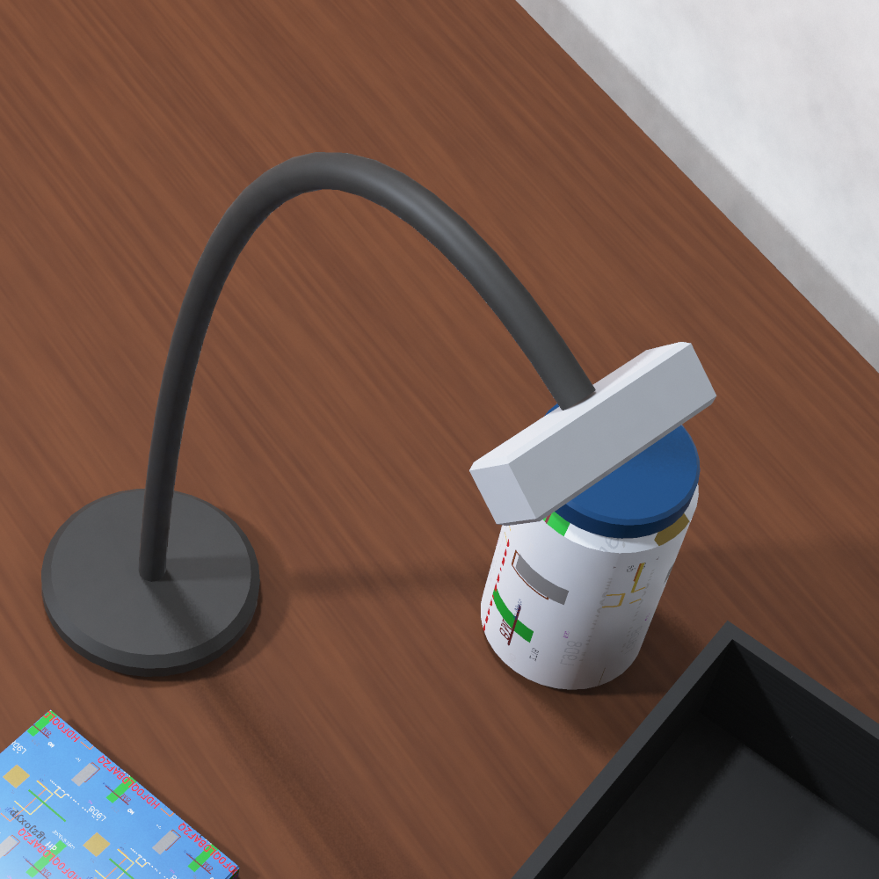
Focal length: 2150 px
| the jar at column 592, row 570 distance from viewpoint (cm) | 103.9 |
| the spot at column 715, row 783 depth (from camera) (cm) | 110.5 |
| range to the spot at column 38, row 362 (cm) | 121.6 |
| range to the spot at column 572, row 119 (cm) | 140.0 |
